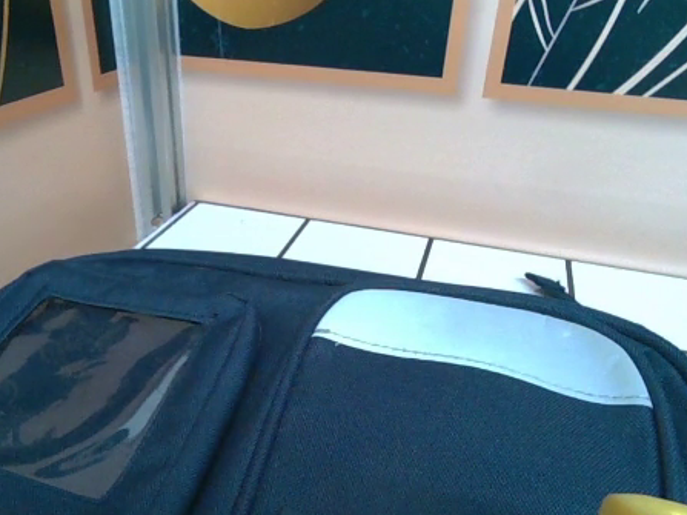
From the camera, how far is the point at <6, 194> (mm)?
Around 362mm

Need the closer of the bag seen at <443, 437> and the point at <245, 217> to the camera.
The bag seen at <443, 437>

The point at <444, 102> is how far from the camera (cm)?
Around 47.0cm

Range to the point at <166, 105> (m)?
Around 0.503m

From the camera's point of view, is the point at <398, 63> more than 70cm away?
No

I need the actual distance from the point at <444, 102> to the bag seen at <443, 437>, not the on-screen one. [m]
Around 0.330m

